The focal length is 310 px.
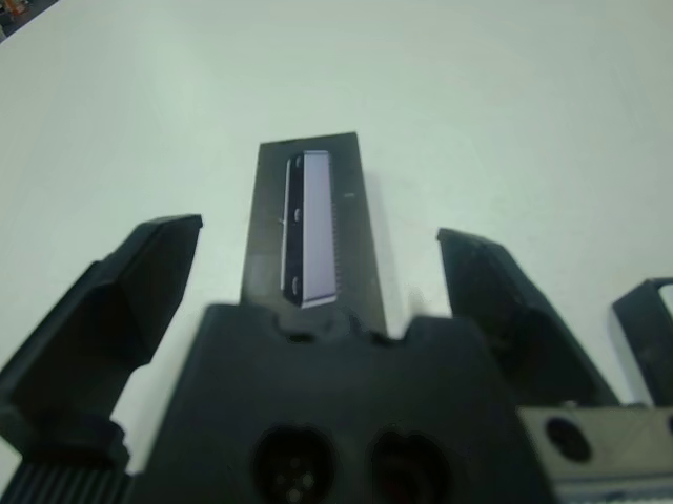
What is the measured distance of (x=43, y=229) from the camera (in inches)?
7.52

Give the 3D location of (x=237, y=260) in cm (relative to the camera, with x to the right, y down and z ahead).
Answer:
(-4.1, 0.4, 15.8)

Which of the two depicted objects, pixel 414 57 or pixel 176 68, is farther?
pixel 176 68

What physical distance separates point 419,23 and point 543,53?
10.9cm

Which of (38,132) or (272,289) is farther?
(38,132)

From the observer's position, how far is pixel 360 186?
0.469ft

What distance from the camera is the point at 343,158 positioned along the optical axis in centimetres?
15.5

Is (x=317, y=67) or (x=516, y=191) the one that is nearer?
(x=516, y=191)

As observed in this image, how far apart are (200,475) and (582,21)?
1.258 ft

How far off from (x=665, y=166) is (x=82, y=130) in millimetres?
391

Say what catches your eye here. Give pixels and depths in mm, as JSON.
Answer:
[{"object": "lid", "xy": [310, 225], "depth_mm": 134}]

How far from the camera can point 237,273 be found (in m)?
0.153

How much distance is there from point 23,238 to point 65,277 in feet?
0.183

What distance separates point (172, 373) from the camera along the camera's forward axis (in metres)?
0.131

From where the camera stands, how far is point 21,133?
0.267 meters

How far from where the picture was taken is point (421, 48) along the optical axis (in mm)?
252

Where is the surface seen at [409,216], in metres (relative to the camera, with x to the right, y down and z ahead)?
(0.047, -0.019, 0.159)

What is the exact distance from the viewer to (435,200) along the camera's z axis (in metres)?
0.163
